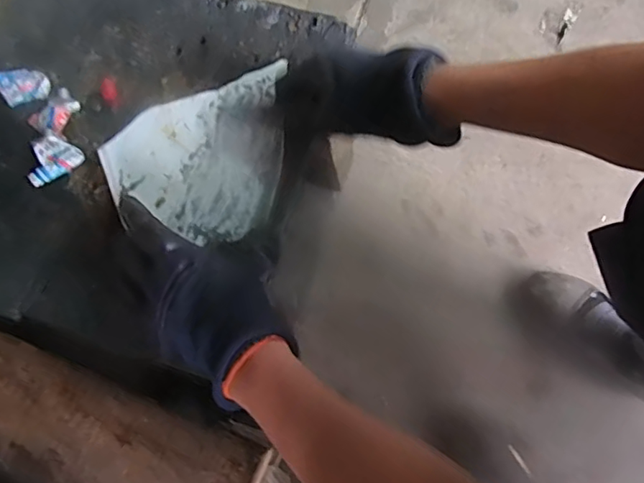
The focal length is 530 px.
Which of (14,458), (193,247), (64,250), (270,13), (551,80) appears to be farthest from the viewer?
(14,458)

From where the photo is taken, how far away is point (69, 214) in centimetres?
46.8

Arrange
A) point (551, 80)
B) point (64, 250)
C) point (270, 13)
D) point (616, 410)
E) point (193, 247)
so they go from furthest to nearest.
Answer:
point (616, 410)
point (270, 13)
point (64, 250)
point (193, 247)
point (551, 80)

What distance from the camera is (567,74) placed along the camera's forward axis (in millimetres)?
309

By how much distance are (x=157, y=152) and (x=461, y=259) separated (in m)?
0.437

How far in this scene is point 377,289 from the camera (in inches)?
29.48

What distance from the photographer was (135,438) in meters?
0.570

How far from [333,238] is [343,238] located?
0.050 feet

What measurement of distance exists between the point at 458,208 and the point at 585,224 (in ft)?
0.580

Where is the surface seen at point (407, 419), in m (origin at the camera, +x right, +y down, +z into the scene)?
(0.112, 0.232, 0.690)

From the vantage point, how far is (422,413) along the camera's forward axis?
0.695 m

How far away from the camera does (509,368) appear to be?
0.707 metres

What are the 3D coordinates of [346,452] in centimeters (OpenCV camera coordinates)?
(1.3, 11.4, 28.8)

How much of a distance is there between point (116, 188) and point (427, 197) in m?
0.446

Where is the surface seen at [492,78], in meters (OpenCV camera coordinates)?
(0.110, -0.105, 0.336)

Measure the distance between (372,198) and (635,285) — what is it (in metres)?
0.412

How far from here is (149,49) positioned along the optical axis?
51.4 cm

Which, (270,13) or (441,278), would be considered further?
(441,278)

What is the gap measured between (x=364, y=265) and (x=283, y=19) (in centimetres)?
35.9

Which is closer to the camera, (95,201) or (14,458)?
(95,201)

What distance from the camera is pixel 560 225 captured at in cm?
73.3

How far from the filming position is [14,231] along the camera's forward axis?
46.8 centimetres

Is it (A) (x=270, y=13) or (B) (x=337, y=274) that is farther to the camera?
(B) (x=337, y=274)
